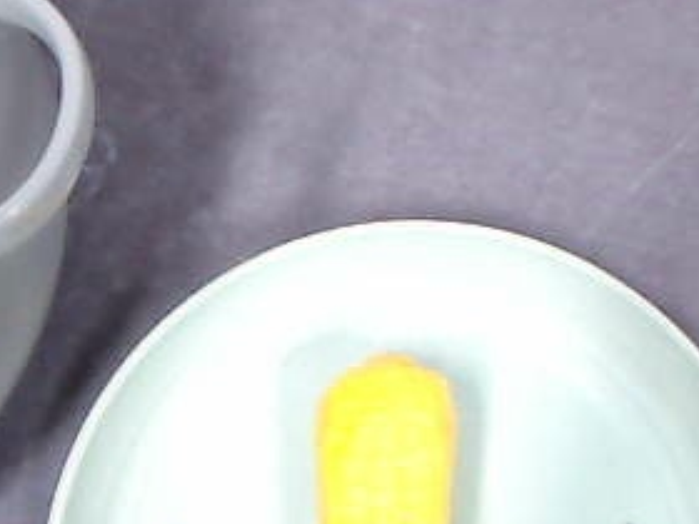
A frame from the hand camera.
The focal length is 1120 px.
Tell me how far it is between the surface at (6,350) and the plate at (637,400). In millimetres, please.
178mm.
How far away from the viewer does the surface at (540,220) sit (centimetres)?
36.3cm.
